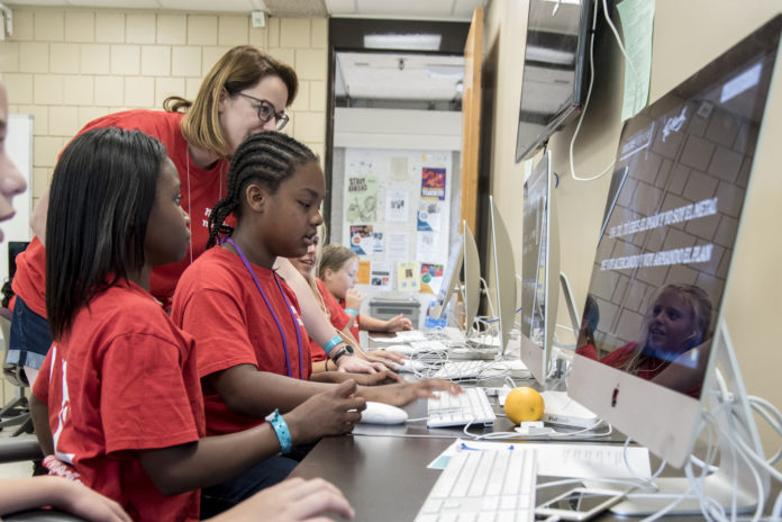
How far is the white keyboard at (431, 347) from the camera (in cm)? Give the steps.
Edges: (411, 347), (447, 346)
True span: about 12.8 cm
Span in the image = sqrt((447 - 411)^2 + (347 - 346)^2) = 36 px
Focal length: about 600 px
Distance = focal length * true span / span in the image = 600 * 12.8 / 36 = 213.3 cm
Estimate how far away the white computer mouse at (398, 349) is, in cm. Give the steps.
Edges: (386, 346), (414, 354)
True span: about 10.0 cm
Span in the image = sqrt((414 - 386)^2 + (354 - 346)^2) = 29 px
Distance = focal length * true span / span in the image = 600 * 10.0 / 29 = 206.9 cm
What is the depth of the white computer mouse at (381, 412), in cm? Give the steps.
Edges: (361, 412), (408, 417)
True span: about 8.2 cm
Span in the image = sqrt((408 - 361)^2 + (417 - 412)^2) = 47 px
Distance = focal length * true span / span in the image = 600 * 8.2 / 47 = 104.7 cm
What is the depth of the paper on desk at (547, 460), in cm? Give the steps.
Edges: (436, 457), (649, 462)
True span: about 30.0 cm
Span in the image = sqrt((649 - 436)^2 + (462 - 457)^2) = 213 px
Distance = focal length * true span / span in the image = 600 * 30.0 / 213 = 84.5 cm
